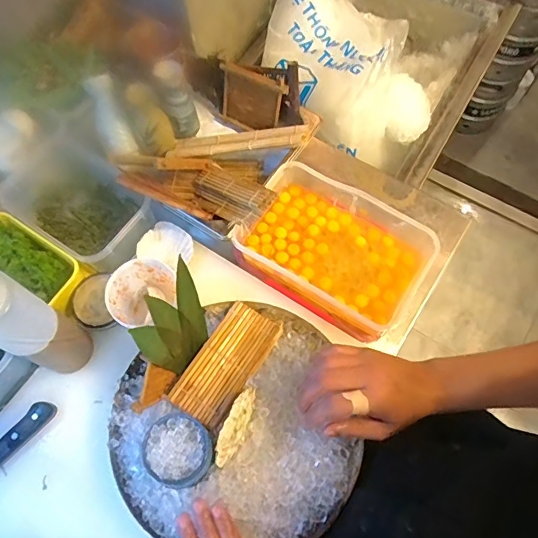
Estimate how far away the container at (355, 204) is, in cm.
62.7
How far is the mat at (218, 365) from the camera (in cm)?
53.1
